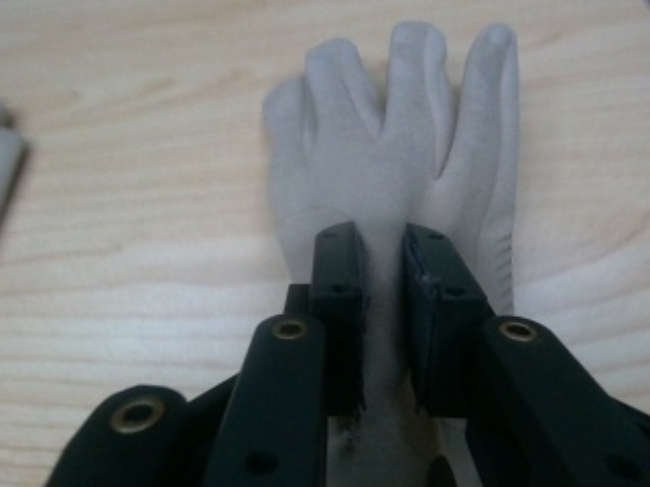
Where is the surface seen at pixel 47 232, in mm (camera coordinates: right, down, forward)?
(-110, -4, 177)

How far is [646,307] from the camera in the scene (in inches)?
4.95

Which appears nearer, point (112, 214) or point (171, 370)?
point (171, 370)

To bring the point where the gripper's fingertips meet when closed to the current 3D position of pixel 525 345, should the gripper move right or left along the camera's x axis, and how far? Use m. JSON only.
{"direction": "right", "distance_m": 0.019}

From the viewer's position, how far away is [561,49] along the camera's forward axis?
0.620ft

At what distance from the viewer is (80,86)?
0.227m

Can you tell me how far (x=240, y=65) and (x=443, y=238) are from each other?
0.163m

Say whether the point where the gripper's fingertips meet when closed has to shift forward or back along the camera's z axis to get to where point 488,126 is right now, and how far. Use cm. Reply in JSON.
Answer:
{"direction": "forward", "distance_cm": 2.9}

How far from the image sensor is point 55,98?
0.225 m

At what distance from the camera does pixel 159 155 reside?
19.1 centimetres

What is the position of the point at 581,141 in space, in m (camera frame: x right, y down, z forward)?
(0.096, -0.038, 0.161)

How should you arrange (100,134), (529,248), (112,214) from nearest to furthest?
(529,248) → (112,214) → (100,134)

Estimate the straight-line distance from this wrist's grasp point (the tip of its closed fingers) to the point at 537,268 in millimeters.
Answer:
61

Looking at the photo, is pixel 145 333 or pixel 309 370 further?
pixel 145 333

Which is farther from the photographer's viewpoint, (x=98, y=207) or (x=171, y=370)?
(x=98, y=207)

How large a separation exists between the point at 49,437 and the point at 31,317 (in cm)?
4.5

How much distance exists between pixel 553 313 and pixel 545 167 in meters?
0.057

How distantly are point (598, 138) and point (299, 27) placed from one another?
5.91 inches

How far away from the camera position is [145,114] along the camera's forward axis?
20.7 cm

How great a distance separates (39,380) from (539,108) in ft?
0.672

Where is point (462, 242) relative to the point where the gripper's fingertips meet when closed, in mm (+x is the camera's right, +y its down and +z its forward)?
(24, -7, 1)

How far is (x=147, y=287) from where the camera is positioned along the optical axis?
0.514 ft

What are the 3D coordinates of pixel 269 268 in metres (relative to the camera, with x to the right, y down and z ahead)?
(-0.019, 0.009, 0.153)

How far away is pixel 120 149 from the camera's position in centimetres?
19.7

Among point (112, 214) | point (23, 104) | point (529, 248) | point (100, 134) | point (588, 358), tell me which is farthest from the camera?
point (23, 104)

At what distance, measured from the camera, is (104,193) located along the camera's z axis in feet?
0.604

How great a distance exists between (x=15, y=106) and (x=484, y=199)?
235 millimetres
